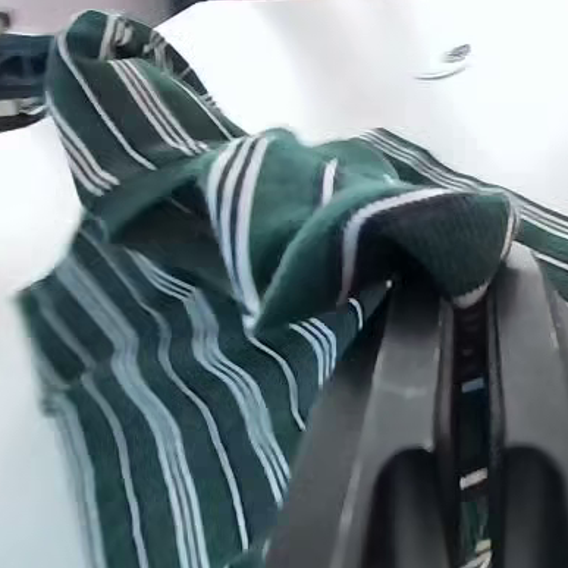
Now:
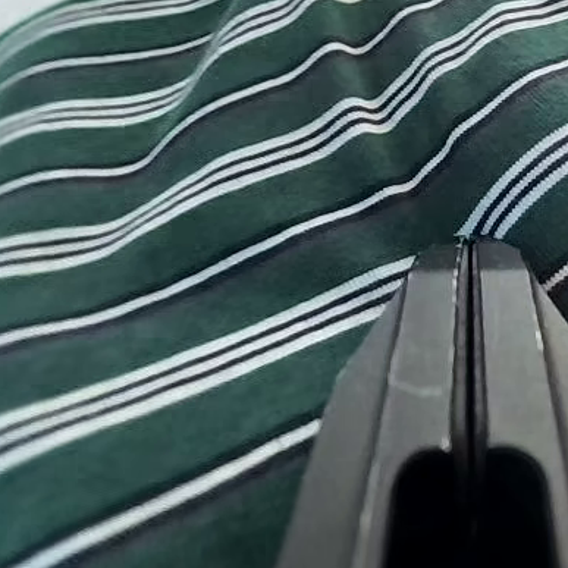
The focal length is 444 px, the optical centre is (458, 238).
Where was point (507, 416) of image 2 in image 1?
on the gripper
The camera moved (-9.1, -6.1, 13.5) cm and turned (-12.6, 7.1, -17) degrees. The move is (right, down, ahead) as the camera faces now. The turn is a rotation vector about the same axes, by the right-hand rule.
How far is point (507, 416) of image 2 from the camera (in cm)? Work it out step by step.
Match in image 1: it moves with the camera, so can't triangulate
Depth: about 5.5 cm
